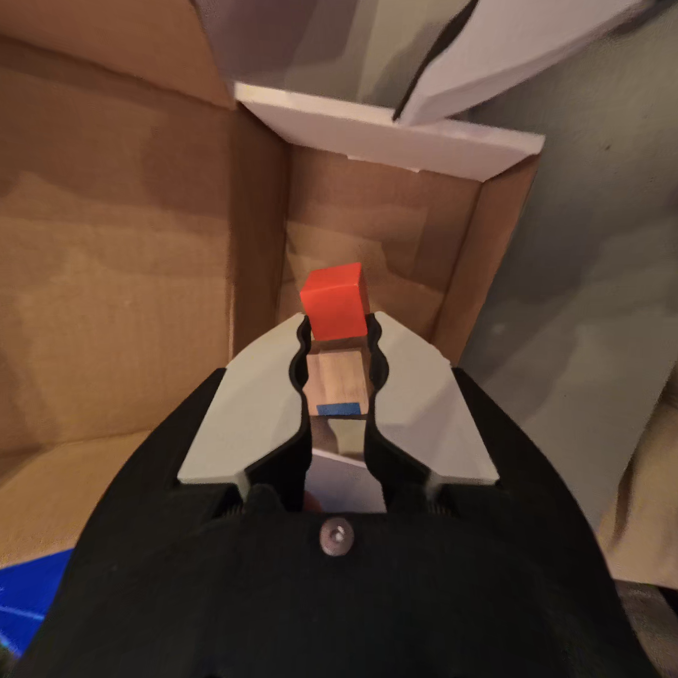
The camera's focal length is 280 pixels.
**Question:** Judging from the image, how far is the spot at (27, 641) from the spot at (390, 99)? [millimetres]
**Answer:** 505

**Question:** Is it the spot at (119, 439) or the spot at (244, 376) that's closer to the camera?
**Answer:** spot at (244, 376)

**Question:** distance camera the spot at (96, 9)
[millimetres]
**Answer:** 61

**Question:** Distance of the spot at (424, 93) from the lens? [millimetres]
**Answer:** 73

**Question:** distance camera the spot at (390, 99)
[millimetres]
**Answer:** 134

**Question:** Compute the depth of the spot at (503, 508) in camera coordinates. [millimetres]
**Answer:** 56

